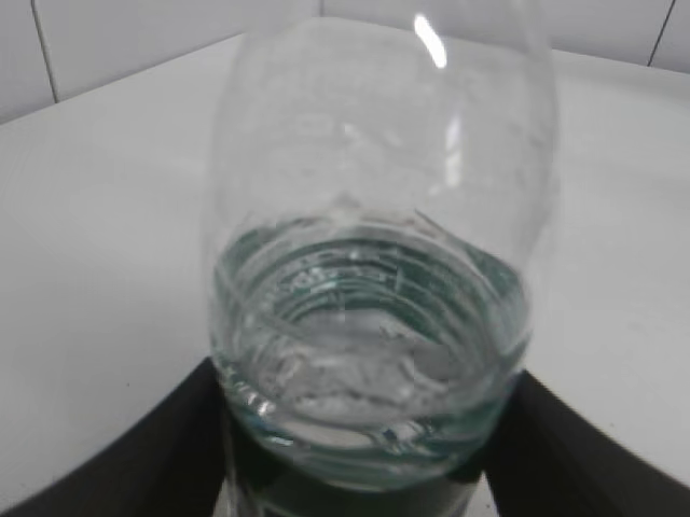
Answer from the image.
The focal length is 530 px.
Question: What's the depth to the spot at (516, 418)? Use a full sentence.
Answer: The distance between the lens and the spot at (516, 418) is 96 millimeters.

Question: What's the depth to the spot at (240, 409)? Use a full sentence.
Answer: The distance between the lens and the spot at (240, 409) is 101 millimeters.

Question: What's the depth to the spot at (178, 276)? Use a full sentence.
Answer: The distance between the lens and the spot at (178, 276) is 263 millimeters.

